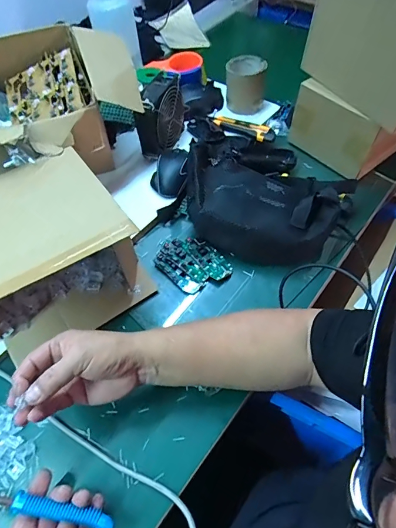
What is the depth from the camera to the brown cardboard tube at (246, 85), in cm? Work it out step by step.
Edge pixels: (246, 54), (246, 115)
True span across the view ≈ 13.1 cm
Span in pixels = 115 − 54 = 61 px
Focal length ≈ 350 px
Depth = focal length × true span / span in pixels = 350 × 13.1 / 61 = 75.2 cm
